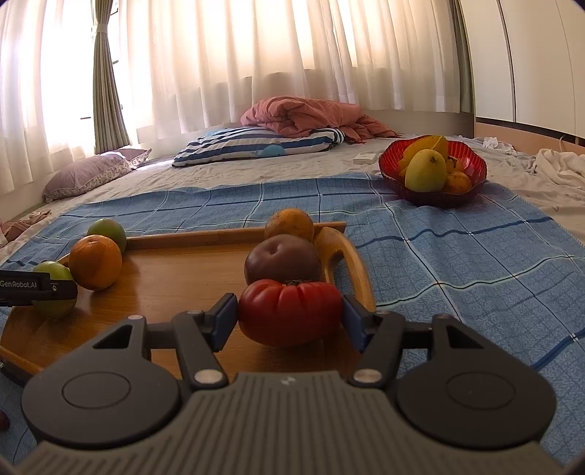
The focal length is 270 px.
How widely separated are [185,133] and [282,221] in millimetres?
1491

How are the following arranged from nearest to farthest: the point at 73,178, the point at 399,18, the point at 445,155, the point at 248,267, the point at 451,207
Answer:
1. the point at 248,267
2. the point at 451,207
3. the point at 445,155
4. the point at 73,178
5. the point at 399,18

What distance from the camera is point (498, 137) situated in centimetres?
102.5

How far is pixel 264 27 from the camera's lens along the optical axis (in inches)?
48.27

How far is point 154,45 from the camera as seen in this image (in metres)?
1.228

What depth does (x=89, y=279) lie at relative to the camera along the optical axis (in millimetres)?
226

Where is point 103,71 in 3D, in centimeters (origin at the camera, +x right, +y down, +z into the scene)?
(-113.1, -98.0, 115.4)

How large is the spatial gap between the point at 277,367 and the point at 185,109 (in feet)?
5.338

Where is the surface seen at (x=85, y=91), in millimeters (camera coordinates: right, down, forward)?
(-1294, -891, 1189)

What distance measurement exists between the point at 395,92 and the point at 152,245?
1.540 m

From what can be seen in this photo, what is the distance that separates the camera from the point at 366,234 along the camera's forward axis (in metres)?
0.323

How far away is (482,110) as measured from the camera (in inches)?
43.75

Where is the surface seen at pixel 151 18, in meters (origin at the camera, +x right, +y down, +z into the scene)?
(-0.859, -1.334, 1.131)

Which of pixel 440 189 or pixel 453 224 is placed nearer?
pixel 453 224

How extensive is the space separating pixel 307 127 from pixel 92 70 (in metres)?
1.438

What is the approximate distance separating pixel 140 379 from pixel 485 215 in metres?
0.445

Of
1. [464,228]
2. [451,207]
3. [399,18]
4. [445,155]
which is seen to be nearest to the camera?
[464,228]

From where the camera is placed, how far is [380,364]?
61mm

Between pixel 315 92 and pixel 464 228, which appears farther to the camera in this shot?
pixel 315 92

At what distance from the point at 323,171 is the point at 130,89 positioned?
1467 mm

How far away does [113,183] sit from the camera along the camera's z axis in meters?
1.059

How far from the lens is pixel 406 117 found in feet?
4.646

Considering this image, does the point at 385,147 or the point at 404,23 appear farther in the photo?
the point at 404,23
